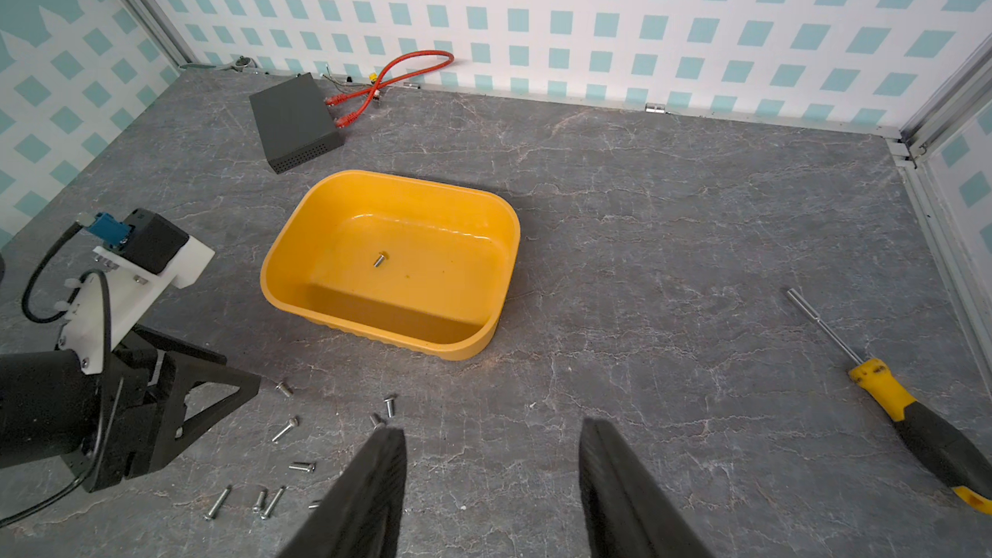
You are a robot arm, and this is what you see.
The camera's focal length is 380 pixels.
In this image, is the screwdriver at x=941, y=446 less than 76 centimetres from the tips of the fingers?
yes
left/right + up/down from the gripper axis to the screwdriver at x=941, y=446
right 34.1 centimetres and down 17.7 centimetres
